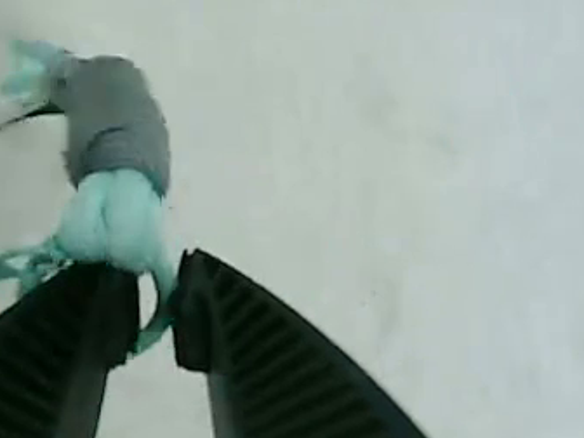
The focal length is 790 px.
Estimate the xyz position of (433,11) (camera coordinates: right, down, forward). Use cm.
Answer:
(4.0, -5.9, 22.9)

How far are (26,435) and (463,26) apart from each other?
7.05 inches

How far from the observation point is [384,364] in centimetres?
24.6

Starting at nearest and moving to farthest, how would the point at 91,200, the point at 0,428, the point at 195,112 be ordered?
the point at 0,428, the point at 91,200, the point at 195,112

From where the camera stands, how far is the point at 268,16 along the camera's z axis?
22.7 cm

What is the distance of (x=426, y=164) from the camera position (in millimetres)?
237

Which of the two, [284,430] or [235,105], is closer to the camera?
[284,430]

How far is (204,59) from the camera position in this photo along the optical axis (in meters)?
0.23

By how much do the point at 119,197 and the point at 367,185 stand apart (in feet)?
0.38

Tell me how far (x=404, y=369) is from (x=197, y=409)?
0.209 feet

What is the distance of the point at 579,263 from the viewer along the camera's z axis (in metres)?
0.25

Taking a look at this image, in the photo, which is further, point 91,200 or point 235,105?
point 235,105

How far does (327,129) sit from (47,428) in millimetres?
154

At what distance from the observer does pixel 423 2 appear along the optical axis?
22.9cm

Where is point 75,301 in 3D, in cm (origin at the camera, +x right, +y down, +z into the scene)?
(-3.3, 1.3, 11.7)

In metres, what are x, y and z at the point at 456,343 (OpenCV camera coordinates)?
(0.048, 0.037, 0.248)

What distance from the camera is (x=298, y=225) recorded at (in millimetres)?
237

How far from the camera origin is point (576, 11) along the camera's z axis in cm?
23.3

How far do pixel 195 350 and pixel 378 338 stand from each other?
127 millimetres

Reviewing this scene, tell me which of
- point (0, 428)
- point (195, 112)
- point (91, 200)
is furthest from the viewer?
point (195, 112)

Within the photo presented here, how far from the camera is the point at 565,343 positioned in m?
0.25

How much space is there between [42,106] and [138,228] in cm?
11.5
